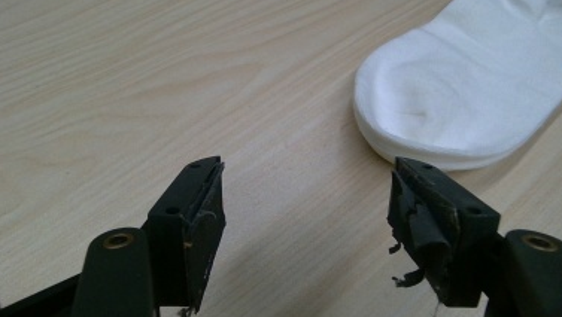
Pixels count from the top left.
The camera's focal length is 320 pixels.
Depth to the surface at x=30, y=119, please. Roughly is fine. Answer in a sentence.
From the viewpoint of this photo, the surface at x=30, y=119 is 15 cm away.
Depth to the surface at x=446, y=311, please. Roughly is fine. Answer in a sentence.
From the viewpoint of this photo, the surface at x=446, y=311 is 11 cm away.
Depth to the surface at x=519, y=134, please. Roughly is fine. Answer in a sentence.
From the viewpoint of this photo, the surface at x=519, y=134 is 14 cm away.
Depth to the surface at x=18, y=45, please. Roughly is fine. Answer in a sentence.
From the viewpoint of this photo, the surface at x=18, y=45 is 18 cm away.
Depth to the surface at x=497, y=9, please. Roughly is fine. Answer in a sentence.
From the viewpoint of this photo, the surface at x=497, y=9 is 19 cm away.
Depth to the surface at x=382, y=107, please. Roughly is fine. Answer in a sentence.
From the viewpoint of this photo, the surface at x=382, y=107 is 14 cm away.
